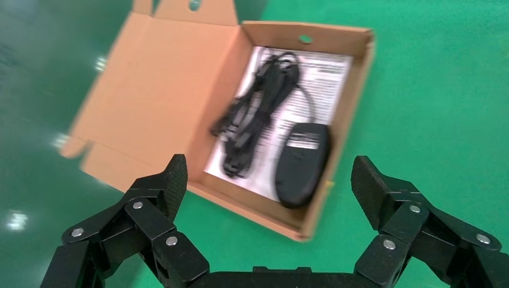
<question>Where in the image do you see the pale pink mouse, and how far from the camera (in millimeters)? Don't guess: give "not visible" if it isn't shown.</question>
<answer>not visible</answer>
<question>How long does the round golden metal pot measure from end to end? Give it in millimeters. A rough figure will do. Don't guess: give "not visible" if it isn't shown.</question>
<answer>not visible</answer>
